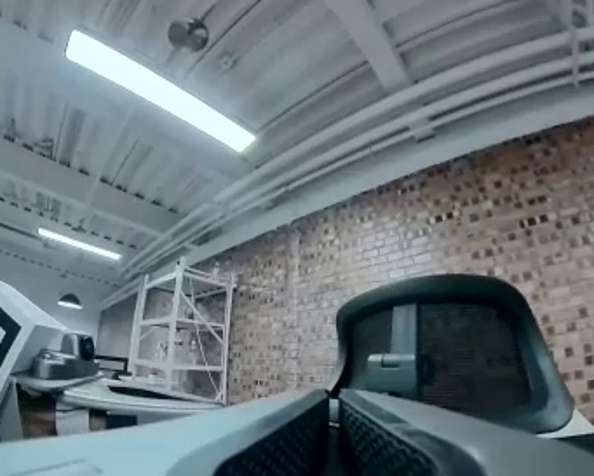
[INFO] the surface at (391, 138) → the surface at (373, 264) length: 0.89 m.
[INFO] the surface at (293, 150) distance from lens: 1.93 m.
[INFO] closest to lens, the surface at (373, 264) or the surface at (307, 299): The surface at (373, 264).
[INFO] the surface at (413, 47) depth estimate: 1.46 m.
